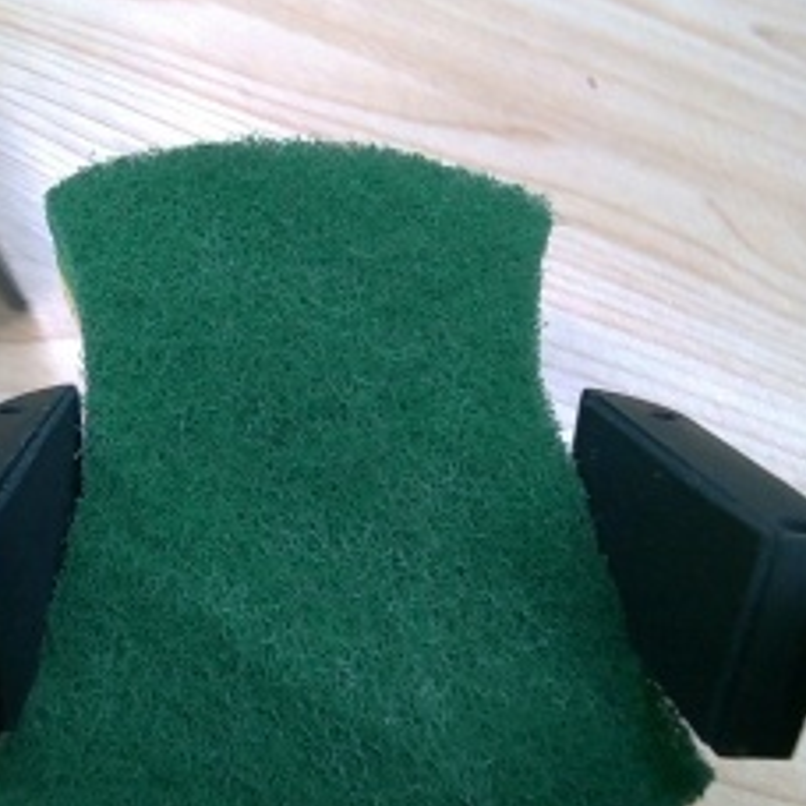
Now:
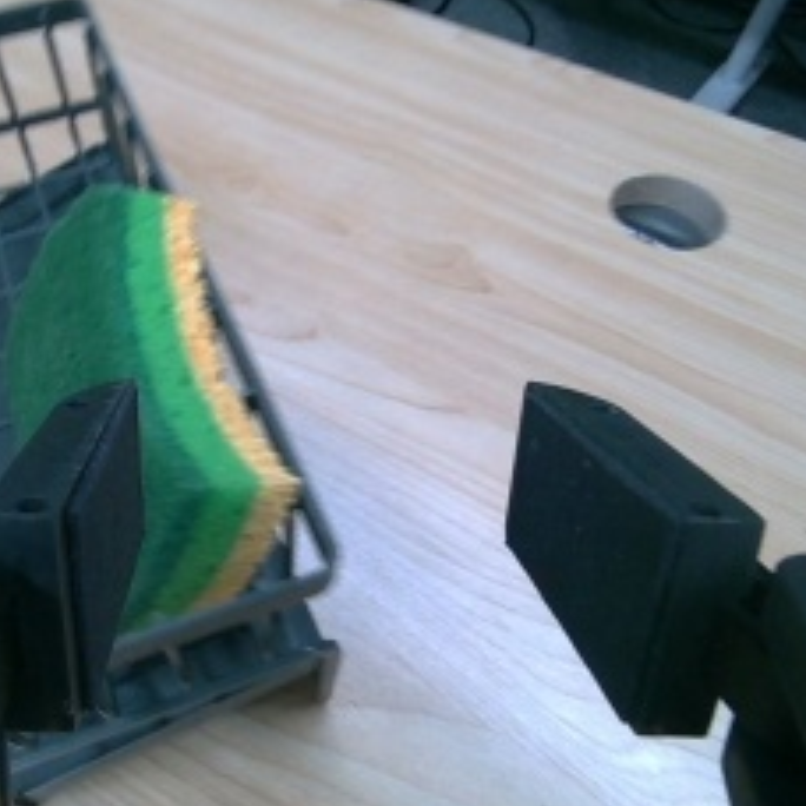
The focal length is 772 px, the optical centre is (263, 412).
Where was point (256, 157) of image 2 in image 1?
out of view
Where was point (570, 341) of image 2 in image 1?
out of view
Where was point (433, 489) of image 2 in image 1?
[140, 88]
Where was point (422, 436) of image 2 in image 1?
[129, 29]
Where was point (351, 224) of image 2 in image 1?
out of view
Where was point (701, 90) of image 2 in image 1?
out of view
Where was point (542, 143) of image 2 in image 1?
out of view
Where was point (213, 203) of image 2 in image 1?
out of view
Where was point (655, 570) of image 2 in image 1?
on the gripper
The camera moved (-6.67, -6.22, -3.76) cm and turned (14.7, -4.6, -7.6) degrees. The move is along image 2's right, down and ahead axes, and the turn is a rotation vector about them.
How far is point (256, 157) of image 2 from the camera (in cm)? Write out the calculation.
Same point in image 1: out of view, so can't triangulate
Estimated depth ~ 37.3 cm
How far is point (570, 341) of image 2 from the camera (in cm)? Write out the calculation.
Same point in image 1: out of view, so can't triangulate
Estimated depth ~ 30.3 cm
